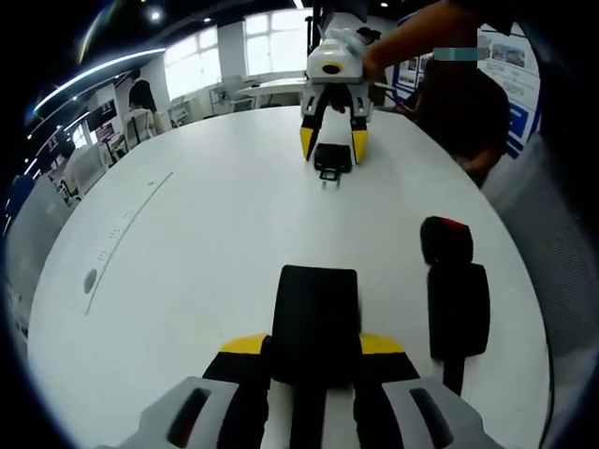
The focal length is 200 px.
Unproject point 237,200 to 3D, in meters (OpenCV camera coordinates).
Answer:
(-0.084, -0.046, 0.222)

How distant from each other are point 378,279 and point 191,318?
6.10 inches

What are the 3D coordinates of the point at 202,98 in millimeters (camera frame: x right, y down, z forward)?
(-2428, -3240, 3204)

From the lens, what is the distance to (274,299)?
0.142 metres

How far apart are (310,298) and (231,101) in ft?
7.885

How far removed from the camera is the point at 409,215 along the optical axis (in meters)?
0.197

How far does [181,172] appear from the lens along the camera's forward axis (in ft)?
0.954

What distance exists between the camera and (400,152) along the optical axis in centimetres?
30.2

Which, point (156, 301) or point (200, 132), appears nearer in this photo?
point (156, 301)

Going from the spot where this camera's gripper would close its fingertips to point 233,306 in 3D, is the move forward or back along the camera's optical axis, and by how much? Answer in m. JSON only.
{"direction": "forward", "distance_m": 0.023}

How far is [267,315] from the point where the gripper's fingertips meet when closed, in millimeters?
38

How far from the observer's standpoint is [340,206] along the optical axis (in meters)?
0.208

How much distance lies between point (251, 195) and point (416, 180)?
0.745 feet

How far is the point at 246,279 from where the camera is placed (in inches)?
6.07

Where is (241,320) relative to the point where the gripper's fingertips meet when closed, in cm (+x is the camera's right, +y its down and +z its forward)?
(-5.3, 0.1, 1.6)

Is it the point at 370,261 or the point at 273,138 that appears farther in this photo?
the point at 273,138

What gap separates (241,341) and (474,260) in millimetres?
222

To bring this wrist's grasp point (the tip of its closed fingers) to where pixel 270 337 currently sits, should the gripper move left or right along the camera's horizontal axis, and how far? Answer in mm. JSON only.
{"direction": "left", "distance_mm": 24}

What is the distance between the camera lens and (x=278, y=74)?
9.779 ft

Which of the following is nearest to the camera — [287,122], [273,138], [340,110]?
[340,110]

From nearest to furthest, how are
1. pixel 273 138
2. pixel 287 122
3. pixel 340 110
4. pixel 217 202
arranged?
pixel 217 202 → pixel 340 110 → pixel 273 138 → pixel 287 122

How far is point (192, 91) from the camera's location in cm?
299.2

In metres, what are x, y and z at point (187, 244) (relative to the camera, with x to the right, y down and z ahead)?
(-0.127, 0.005, 0.180)

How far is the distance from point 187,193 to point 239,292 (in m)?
0.189

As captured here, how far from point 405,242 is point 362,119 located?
182 mm

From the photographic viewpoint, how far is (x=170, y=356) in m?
0.107

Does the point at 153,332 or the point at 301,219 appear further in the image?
the point at 301,219
